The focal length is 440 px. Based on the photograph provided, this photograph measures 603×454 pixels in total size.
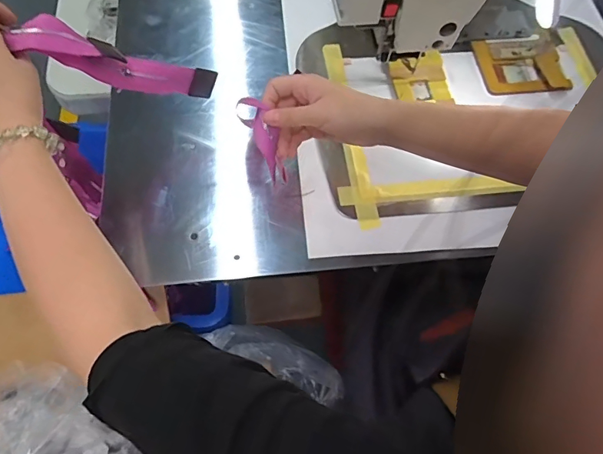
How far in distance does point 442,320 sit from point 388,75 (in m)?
0.329

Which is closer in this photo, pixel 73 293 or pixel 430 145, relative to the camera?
pixel 73 293

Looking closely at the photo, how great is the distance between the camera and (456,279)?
0.586 meters

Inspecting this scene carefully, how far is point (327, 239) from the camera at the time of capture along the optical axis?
0.497m

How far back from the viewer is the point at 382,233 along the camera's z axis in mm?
503

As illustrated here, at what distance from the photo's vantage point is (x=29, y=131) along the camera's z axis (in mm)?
344

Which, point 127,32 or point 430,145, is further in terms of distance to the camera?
point 127,32

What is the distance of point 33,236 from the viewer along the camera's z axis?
30.7 centimetres

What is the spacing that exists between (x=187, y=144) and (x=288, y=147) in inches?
5.83

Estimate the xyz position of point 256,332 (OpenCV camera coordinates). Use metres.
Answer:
(-0.062, 0.146, 0.613)

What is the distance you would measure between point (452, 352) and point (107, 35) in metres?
0.729

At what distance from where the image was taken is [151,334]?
0.954 ft

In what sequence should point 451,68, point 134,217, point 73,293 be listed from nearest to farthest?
point 73,293 → point 134,217 → point 451,68

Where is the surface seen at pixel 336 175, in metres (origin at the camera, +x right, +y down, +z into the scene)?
(0.041, -0.060, 0.526)

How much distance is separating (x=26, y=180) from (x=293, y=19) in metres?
0.440

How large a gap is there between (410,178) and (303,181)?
6.15 inches

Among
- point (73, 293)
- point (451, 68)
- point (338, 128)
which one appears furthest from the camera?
point (451, 68)

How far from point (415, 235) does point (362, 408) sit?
0.760ft

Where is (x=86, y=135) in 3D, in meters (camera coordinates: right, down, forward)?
(-0.375, -0.158, 0.764)

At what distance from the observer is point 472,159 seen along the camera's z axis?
0.442 metres

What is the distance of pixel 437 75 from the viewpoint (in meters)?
0.608

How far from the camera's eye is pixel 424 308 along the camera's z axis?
0.599m

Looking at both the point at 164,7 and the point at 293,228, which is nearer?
the point at 293,228
